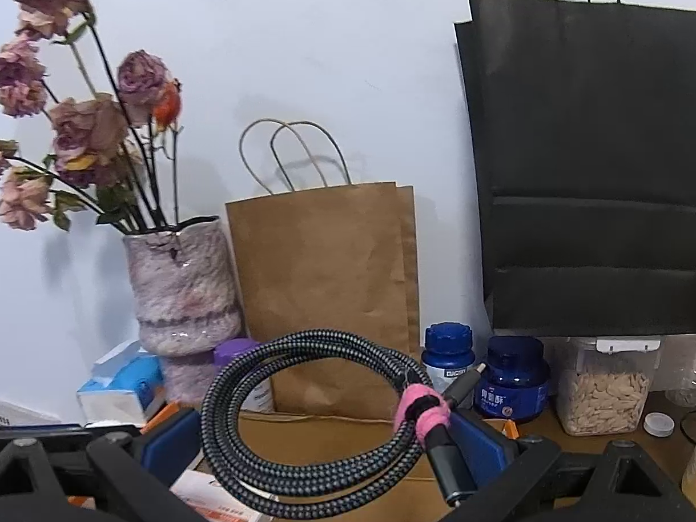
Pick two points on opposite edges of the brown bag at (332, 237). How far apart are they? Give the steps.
Physical span ≈ 20.9 cm
Edge pixels: (232, 237), (414, 237)
Span in pixels = 414 − 232 = 182 px
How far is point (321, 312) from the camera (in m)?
0.454
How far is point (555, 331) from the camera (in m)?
0.349
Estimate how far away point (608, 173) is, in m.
0.300
